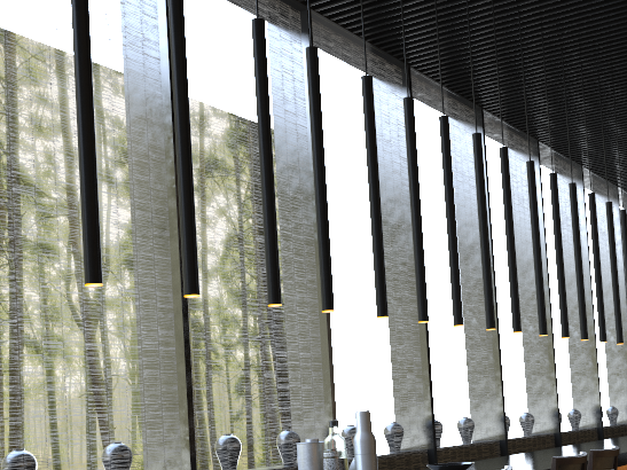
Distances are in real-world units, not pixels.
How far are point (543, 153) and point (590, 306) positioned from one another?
2.01 meters

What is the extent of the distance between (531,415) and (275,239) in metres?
6.32

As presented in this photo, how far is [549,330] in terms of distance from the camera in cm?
1067

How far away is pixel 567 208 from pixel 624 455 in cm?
557

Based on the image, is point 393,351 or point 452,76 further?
point 452,76

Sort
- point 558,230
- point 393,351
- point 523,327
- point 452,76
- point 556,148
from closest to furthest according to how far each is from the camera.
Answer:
point 558,230
point 393,351
point 452,76
point 523,327
point 556,148

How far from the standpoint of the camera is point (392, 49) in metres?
8.16

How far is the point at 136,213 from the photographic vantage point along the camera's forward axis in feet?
18.3

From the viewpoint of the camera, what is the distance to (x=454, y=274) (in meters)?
5.98

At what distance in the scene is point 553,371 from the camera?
10587 millimetres

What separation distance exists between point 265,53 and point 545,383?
7011 mm

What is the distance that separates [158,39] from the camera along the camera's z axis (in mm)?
5980

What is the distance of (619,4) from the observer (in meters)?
7.51

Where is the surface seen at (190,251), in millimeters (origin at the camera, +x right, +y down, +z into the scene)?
(-469, 67, 3945)

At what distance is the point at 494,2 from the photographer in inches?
290

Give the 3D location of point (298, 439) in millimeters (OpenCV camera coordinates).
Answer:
(-100, 1339, 6571)

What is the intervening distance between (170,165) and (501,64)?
3823mm

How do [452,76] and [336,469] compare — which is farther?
[452,76]

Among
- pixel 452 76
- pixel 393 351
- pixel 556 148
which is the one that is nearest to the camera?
pixel 393 351

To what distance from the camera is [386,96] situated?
863 cm

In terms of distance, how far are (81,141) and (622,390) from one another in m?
10.7

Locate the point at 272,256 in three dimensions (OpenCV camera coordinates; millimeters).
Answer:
(-176, 94, 4409)

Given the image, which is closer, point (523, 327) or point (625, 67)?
point (625, 67)
